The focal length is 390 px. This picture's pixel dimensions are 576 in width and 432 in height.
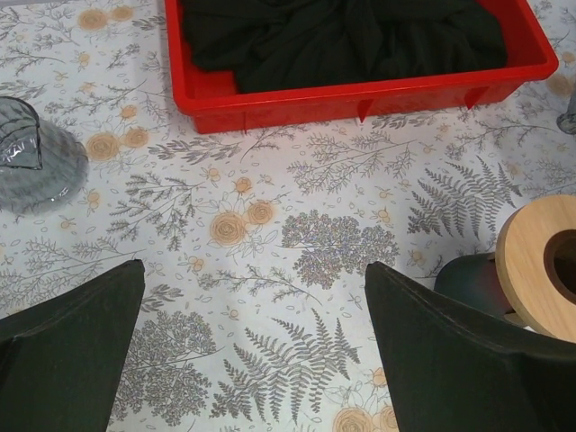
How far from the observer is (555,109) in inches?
21.26

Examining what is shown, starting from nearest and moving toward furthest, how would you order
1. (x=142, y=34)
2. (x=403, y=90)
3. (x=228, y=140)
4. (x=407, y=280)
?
(x=407, y=280) → (x=403, y=90) → (x=228, y=140) → (x=142, y=34)

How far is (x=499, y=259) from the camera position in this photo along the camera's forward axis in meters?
0.299

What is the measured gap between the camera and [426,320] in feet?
0.324

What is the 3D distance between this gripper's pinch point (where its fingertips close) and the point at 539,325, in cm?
23.7

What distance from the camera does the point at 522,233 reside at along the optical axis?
11.93 inches

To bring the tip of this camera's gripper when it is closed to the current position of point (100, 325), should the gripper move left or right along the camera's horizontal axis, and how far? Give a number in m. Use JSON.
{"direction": "left", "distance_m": 0.041}

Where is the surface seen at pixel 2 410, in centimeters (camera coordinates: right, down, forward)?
(-5.1, 3.5, 6.4)

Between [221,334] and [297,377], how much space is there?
3.40 inches

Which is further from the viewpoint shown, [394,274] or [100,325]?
[394,274]

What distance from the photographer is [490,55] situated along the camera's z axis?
49.7cm

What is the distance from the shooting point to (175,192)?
1.432 feet

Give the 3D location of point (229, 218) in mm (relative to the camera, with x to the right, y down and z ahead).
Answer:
(-67, 3, 433)

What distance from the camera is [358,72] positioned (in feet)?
1.553

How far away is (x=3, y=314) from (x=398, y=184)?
1.489 ft

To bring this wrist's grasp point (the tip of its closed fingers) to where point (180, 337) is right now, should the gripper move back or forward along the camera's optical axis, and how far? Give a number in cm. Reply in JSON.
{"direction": "forward", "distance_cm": 23.3}

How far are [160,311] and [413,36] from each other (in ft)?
1.371

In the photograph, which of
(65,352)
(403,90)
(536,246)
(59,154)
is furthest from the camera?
(403,90)

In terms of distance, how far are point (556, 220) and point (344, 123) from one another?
258mm

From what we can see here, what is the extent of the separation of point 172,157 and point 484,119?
40.3 centimetres

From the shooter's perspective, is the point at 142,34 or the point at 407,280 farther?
the point at 142,34

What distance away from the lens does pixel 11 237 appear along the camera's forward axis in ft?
1.300

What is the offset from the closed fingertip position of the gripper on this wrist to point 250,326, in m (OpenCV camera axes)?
(-0.026, 0.093, 0.246)

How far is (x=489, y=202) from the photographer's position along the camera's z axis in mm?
477

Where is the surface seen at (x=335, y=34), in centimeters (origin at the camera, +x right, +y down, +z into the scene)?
(5.7, -22.3, 48.1)

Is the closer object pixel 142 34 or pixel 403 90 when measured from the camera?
pixel 403 90

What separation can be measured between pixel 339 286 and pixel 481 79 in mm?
276
